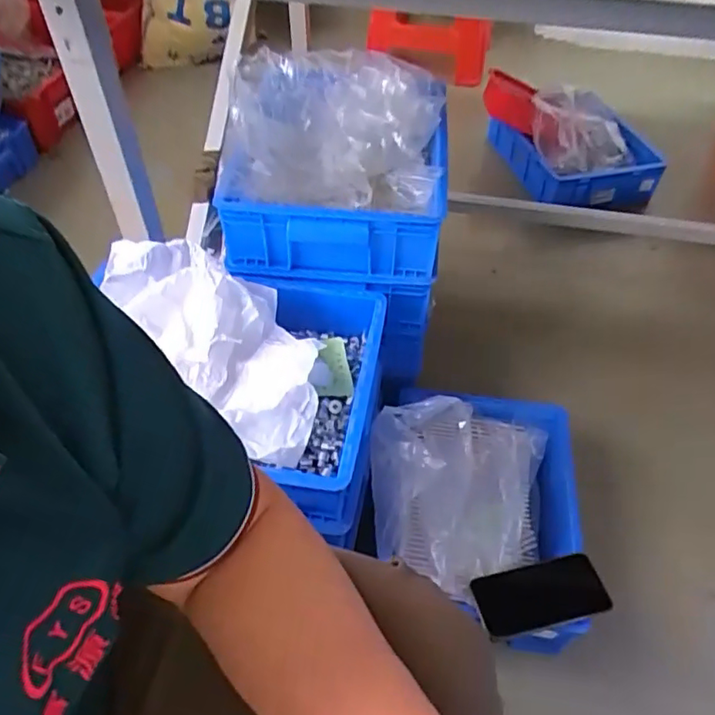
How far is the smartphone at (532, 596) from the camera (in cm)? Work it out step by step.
Edges: (478, 612), (602, 581)
Actual span across the line of sight: about 15.8 cm
Apparent span = sqrt((602 - 478)^2 + (612 - 581)^2) = 128 px
Focal length: about 580 px
Distance from the camera = focal length * actual span / apparent span = 580 * 15.8 / 128 = 71.6 cm
